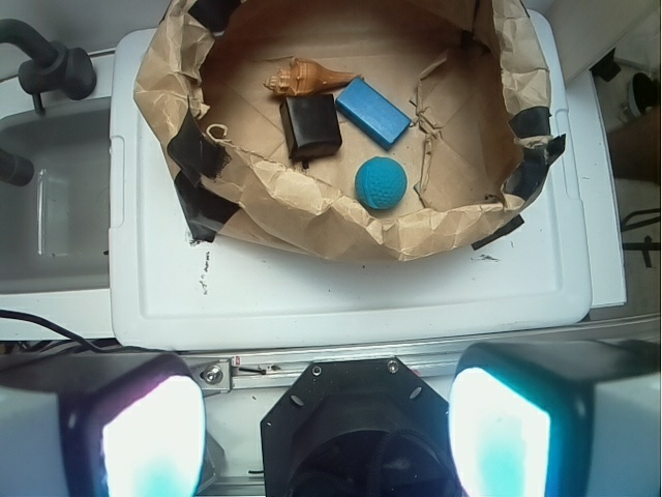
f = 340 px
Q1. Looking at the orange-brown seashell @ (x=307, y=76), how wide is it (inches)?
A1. 1.1 in

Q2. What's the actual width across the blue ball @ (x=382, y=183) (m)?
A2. 0.041 m

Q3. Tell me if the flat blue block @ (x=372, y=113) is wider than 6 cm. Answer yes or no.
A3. No

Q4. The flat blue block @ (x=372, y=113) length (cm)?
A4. 6.2 cm

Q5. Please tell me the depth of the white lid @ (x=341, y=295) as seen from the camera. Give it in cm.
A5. 28.5 cm

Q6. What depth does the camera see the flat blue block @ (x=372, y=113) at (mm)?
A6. 287 mm

